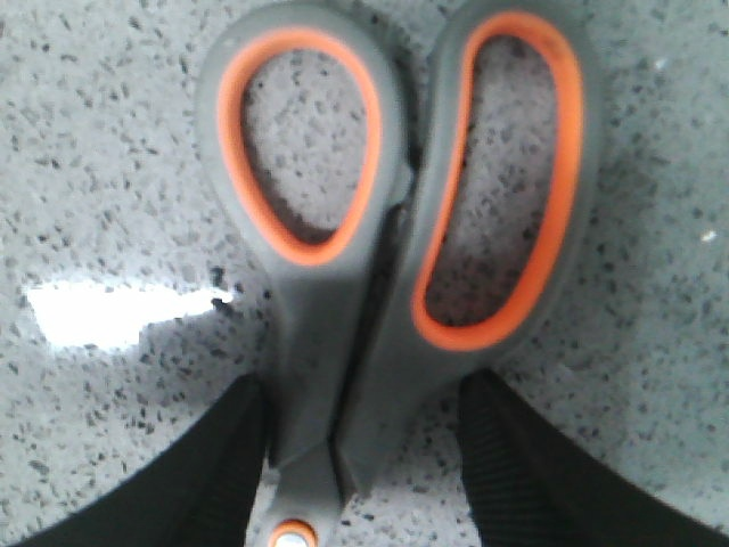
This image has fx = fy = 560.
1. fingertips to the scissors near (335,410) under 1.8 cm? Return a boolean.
true
